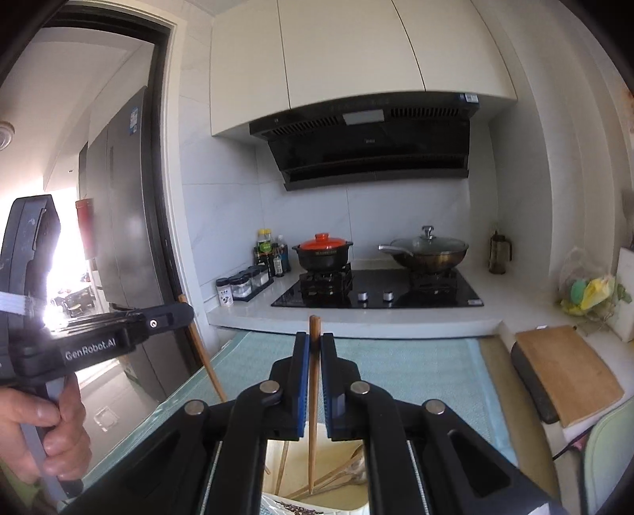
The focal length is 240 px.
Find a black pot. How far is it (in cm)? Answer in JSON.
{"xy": [329, 260], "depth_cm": 94.5}
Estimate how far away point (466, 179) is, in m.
0.942
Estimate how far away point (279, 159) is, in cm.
103.6
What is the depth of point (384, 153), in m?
0.915
